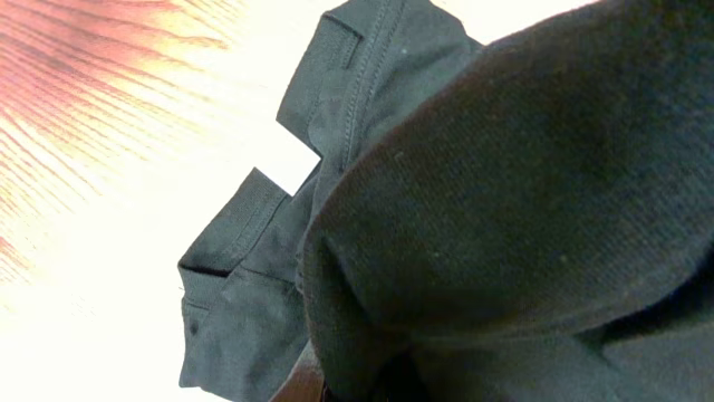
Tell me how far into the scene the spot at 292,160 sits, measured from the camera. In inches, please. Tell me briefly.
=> Estimated at 8.4 inches.
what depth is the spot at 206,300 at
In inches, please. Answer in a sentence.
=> That's 8.5 inches.
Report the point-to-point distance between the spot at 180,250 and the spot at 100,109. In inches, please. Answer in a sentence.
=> They're about 4.2 inches apart.
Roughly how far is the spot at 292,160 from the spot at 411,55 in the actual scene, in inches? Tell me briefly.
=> roughly 3.6 inches
